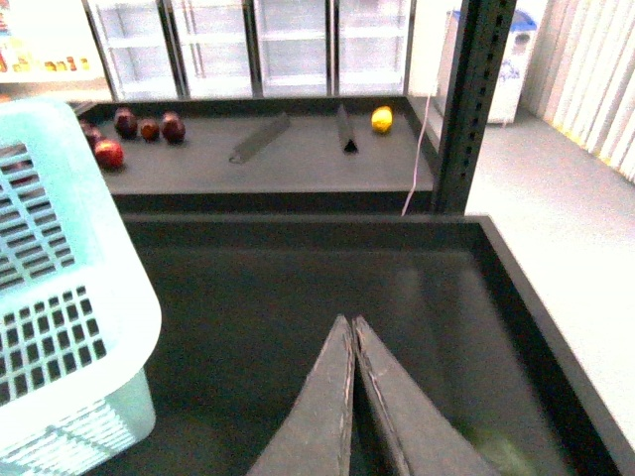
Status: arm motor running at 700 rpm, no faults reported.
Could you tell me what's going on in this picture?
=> A gripper reaches over a dark, mostly empty display bin, with a pale plastic basket on the left and a few red and yellow round items on the shelf behind.
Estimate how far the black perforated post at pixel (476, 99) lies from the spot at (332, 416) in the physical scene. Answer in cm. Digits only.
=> 67.9
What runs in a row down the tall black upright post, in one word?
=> Holes
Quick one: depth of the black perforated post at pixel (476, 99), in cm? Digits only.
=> 63.8
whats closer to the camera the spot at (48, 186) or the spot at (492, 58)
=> spot at (48, 186)
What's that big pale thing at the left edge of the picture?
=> A plastic basket
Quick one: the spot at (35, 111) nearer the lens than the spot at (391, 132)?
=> Yes
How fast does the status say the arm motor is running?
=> 700 rpm
